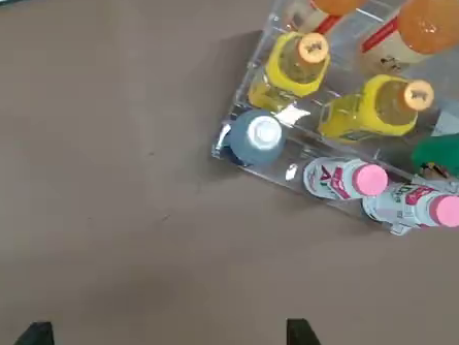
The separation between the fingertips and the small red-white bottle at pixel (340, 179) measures forty-three centimetres.
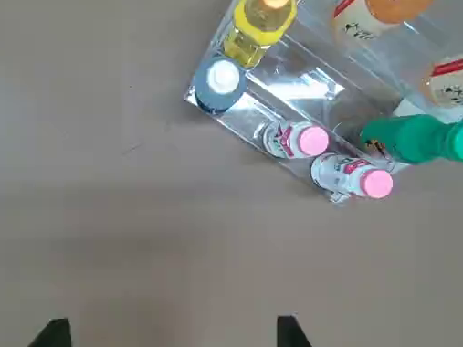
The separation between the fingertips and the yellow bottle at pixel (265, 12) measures thirty-two centimetres.
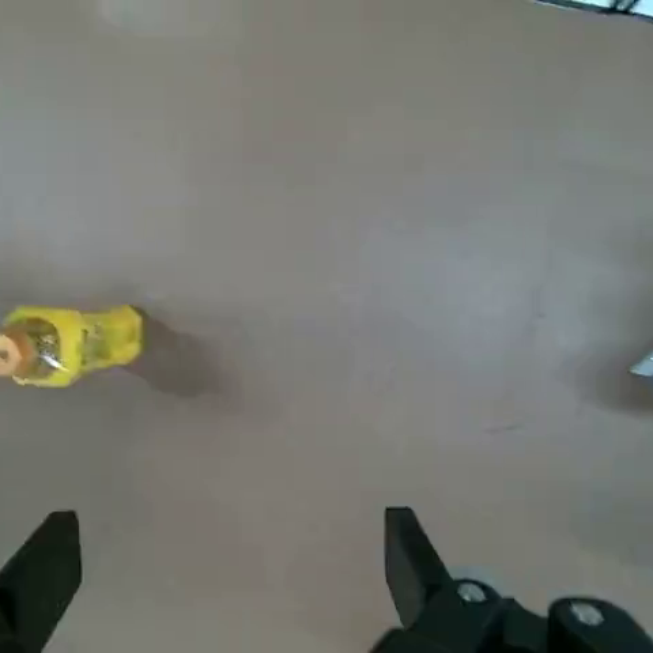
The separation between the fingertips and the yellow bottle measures twenty-seven centimetres.
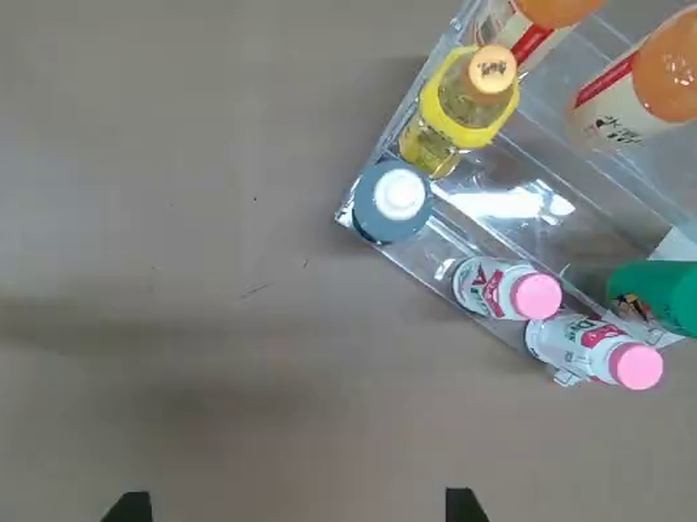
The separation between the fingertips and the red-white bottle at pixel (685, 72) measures thirty-two centimetres.
